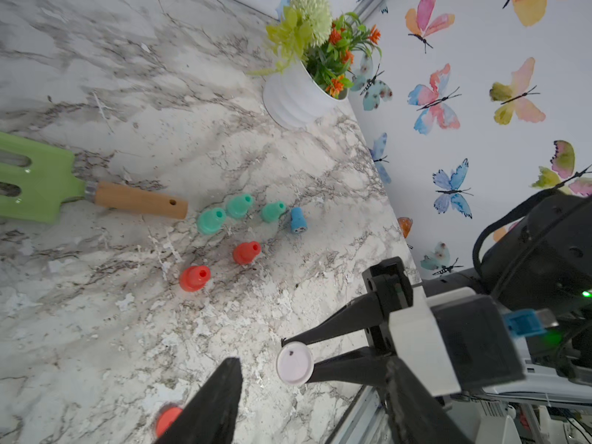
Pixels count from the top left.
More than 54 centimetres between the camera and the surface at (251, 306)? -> No.
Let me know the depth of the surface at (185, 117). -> Approximately 35.5 centimetres.
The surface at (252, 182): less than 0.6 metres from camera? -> Yes.
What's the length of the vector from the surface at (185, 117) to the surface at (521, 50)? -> Approximately 67.0 centimetres.
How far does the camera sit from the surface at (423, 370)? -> Approximately 8.8 centimetres.
